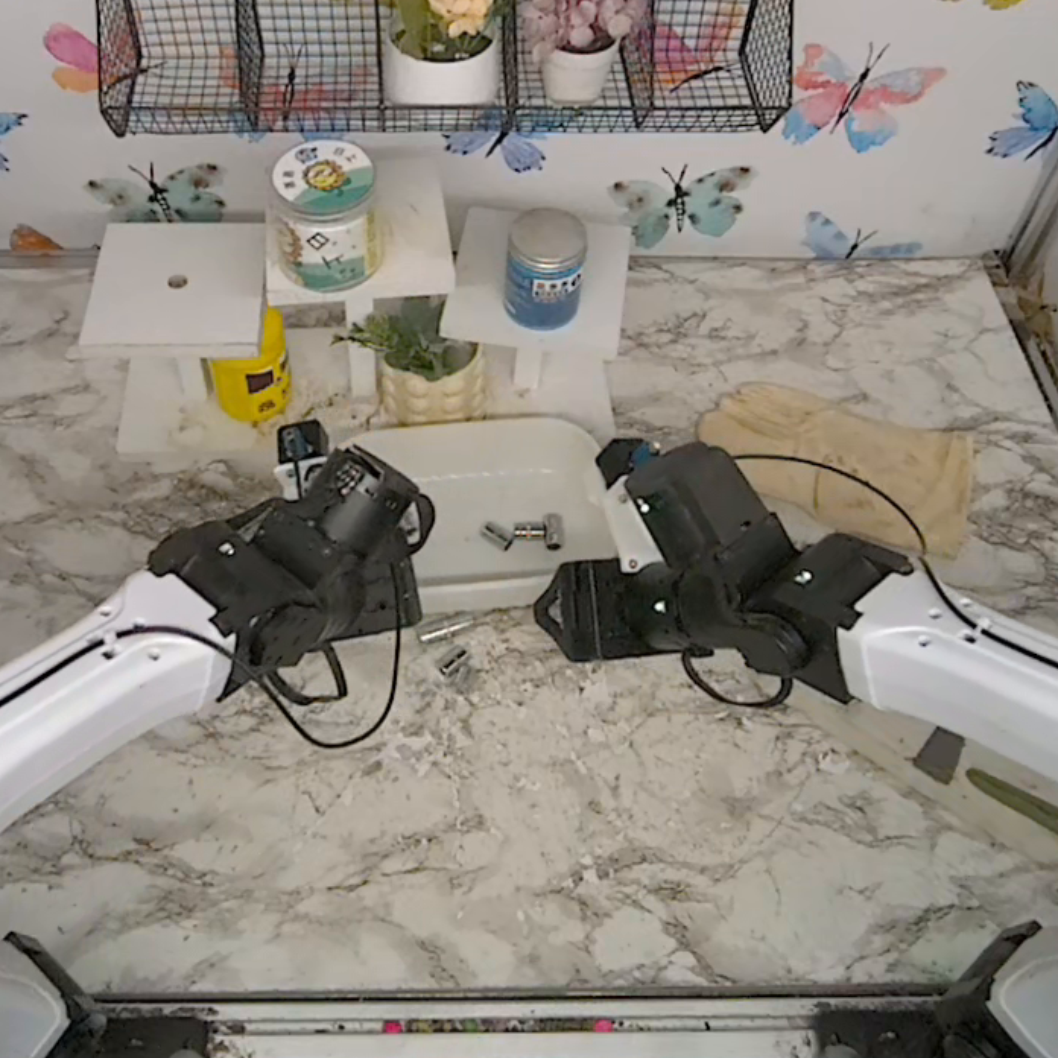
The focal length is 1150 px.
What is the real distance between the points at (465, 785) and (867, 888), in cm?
30.0
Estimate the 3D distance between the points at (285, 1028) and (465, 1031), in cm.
12.4
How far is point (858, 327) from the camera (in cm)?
118.0
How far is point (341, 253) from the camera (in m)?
0.867
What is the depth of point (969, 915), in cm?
82.4
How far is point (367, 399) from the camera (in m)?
1.089
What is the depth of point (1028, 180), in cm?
118.5
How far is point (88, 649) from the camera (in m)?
0.524
